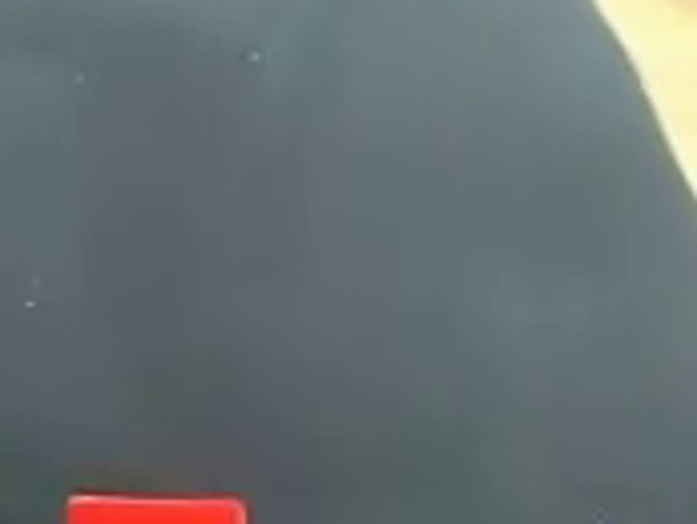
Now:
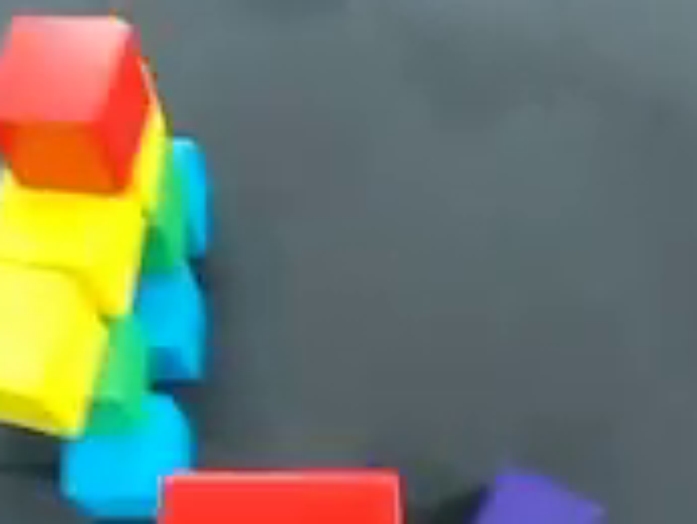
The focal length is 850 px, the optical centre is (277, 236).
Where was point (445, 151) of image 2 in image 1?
out of view
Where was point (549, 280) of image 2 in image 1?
out of view
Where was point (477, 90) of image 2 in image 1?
out of view
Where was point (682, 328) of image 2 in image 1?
[129, 348]
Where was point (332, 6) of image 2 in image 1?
out of view
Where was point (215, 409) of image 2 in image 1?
out of view
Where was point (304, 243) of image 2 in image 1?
out of view
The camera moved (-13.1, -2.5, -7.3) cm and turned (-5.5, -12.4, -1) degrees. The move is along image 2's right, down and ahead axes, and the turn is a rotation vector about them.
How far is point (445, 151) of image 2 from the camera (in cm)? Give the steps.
Same point in image 1: out of view, so can't triangulate
Depth ≈ 30.9 cm
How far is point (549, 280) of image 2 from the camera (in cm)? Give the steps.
Same point in image 1: out of view, so can't triangulate
Depth ≈ 28.0 cm
